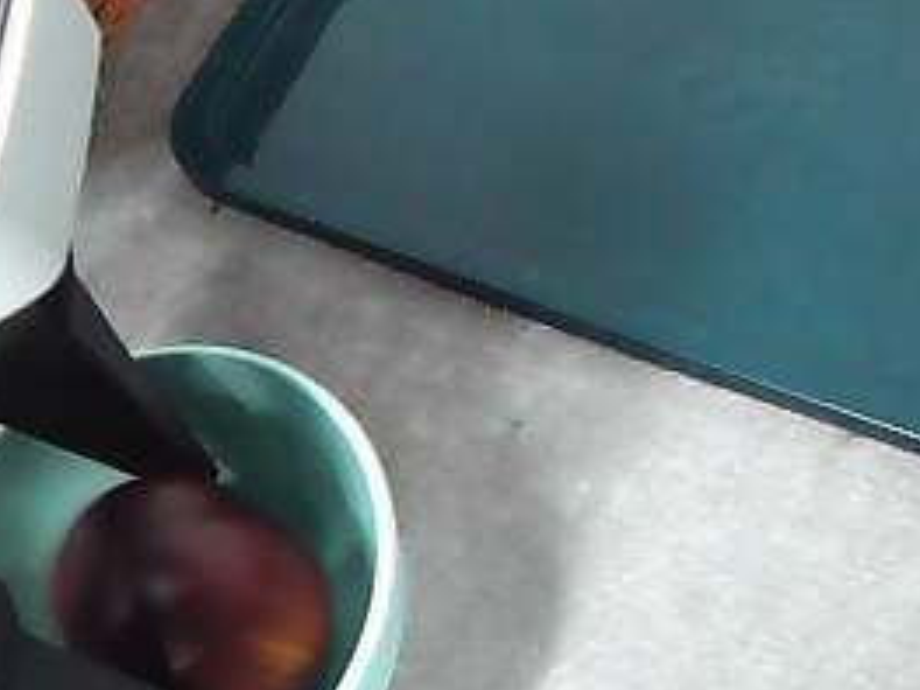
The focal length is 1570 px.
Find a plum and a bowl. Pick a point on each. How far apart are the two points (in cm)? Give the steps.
Plum: pixel (194, 604), depth ≈ 33.0 cm
Bowl: pixel (362, 513), depth ≈ 34.0 cm
Gap in the image plane ≈ 4.0 cm
Depth gap = 34.0 − 33.0 = 1.0 cm
Distance = √(gap in the image plane² + depth gap²) = √(4.0² + 1.0²) = 4.1 cm
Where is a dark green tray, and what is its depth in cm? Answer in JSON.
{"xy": [753, 92], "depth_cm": 41.2}
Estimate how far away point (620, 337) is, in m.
0.391
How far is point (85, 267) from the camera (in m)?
0.457
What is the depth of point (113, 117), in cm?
47.8
